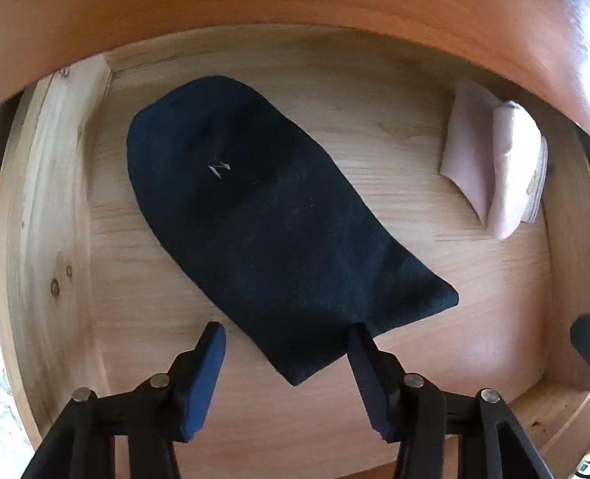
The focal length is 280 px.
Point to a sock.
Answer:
(267, 220)

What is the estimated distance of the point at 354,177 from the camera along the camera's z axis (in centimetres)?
13.4

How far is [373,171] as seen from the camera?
13.6 cm

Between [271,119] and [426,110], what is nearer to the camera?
[271,119]

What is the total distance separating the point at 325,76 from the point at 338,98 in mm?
17

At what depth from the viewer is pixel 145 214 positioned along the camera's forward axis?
11.3 cm

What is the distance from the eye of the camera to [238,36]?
0.122m

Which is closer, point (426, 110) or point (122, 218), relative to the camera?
point (122, 218)

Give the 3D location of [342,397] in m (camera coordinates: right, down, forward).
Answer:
(0.024, 0.077, 0.118)

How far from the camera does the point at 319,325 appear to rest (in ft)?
0.383

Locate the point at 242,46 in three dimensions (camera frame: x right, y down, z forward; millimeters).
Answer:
(-29, -115, 130)

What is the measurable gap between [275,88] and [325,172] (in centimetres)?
5.7

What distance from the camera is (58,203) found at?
92mm

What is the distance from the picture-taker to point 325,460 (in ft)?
0.368

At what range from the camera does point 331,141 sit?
13.5 centimetres

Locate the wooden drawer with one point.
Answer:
(44,229)

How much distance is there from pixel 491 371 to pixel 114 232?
0.239 m

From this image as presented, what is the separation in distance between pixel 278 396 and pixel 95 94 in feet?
0.638
